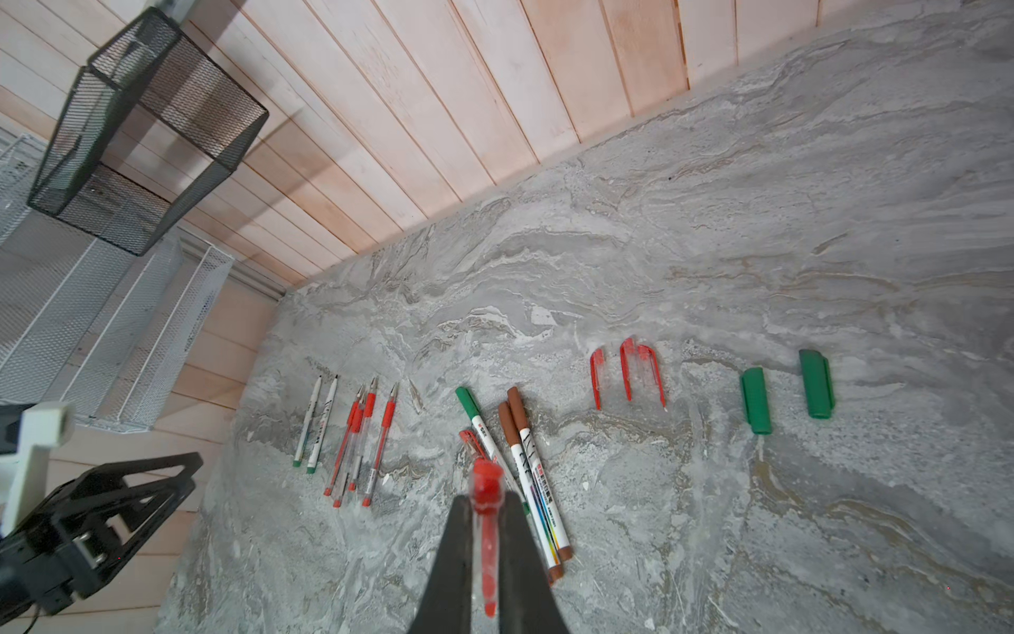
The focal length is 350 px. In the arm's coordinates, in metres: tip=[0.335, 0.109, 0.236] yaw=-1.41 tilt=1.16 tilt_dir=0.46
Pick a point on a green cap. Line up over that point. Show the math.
Green cap: pixel (462, 392)
Spot straight below the gripper: (478, 513)
Error right in the picture ≈ -0.165 m
Error up in the picture ≈ 0.140 m
Picture right, in the arm's axes = (cos(yaw), sin(yaw)) = (cos(-1.41), sin(-1.41)) = (0.160, -0.987)
Picture up, in the arm's axes = (-sin(yaw), cos(yaw)) = (0.987, 0.160)
Move = error right × picture right + error up × picture up = -0.165 × (0.160, -0.987) + 0.140 × (0.987, 0.160) = (0.112, 0.185) m
New position = tip + move = (0.335, 0.109) + (0.112, 0.185) = (0.447, 0.294) m
Length of the move = √(0.112² + 0.185²) = 0.216 m
Already lined up (within 0.02 m)? 0.216 ≥ 0.02, so no
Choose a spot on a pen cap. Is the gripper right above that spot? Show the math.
Pen cap: pixel (512, 392)
Spot straight below the gripper: (478, 513)
Error right in the picture ≈ -0.102 m (as if seen from straight overhead; perspective puts the point's pixel right of the landing spot)
Error up in the picture ≈ 0.126 m
Picture right, in the arm's axes = (cos(yaw), sin(yaw)) = (cos(-1.41), sin(-1.41)) = (0.160, -0.987)
Picture up, in the arm's axes = (-sin(yaw), cos(yaw)) = (0.987, 0.160)
Move = error right × picture right + error up × picture up = -0.102 × (0.160, -0.987) + 0.126 × (0.987, 0.160) = (0.108, 0.121) m
New position = tip + move = (0.335, 0.109) + (0.108, 0.121) = (0.443, 0.230) m
Length of the move = √(0.108² + 0.121²) = 0.162 m
Lined up (within 0.02 m)? 0.162 ≥ 0.02, so no
